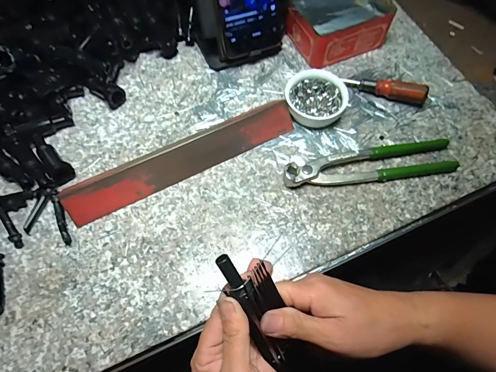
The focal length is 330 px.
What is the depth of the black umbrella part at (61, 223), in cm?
33.6
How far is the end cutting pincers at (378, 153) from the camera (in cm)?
37.2
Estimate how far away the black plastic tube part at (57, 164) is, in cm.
34.9
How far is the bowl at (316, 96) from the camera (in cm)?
39.5
